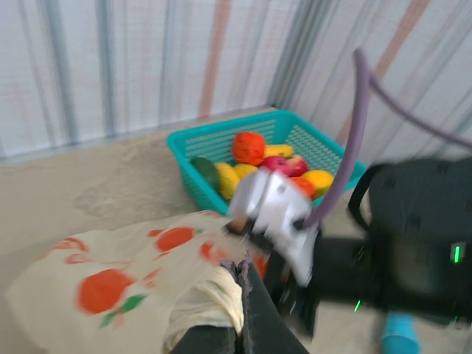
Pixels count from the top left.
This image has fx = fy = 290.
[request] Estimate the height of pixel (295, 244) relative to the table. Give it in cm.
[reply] 28.4cm
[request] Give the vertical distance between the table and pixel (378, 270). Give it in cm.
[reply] 26.2cm
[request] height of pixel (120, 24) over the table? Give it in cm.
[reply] 23.2cm
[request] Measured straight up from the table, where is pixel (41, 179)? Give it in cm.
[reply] 0.0cm
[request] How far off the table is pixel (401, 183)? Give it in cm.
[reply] 33.3cm
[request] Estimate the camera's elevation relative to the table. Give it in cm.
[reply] 41.5cm
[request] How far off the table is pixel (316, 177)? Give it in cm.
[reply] 6.5cm
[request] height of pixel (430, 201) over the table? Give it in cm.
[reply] 33.7cm
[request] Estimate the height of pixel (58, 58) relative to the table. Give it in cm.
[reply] 17.4cm
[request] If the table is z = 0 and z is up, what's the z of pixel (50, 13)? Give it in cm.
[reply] 24.5cm
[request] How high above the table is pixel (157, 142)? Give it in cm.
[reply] 0.0cm
